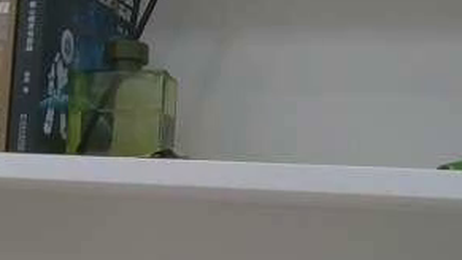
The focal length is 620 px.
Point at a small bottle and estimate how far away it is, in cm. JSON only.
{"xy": [121, 110], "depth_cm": 53.8}
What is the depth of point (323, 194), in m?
0.408
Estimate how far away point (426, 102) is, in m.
0.604
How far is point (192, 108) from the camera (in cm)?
65.4
